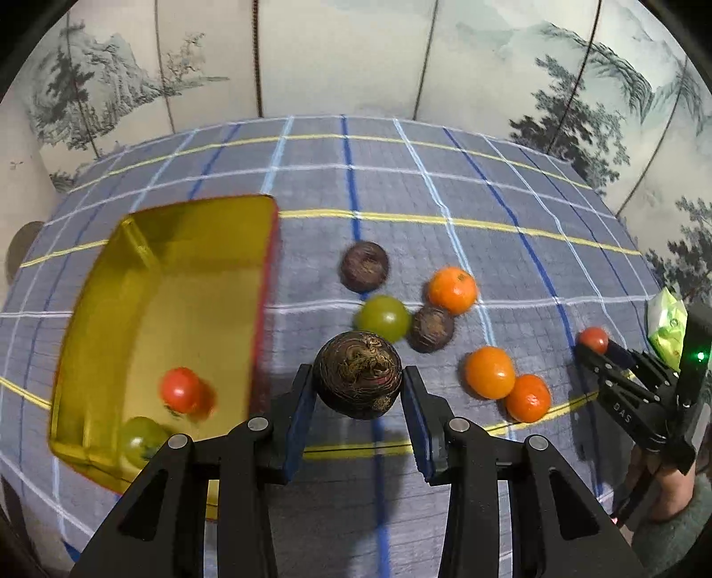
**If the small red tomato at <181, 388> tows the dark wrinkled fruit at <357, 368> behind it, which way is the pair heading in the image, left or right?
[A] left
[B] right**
A

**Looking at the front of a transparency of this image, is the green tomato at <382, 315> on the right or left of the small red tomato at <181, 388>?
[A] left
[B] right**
B

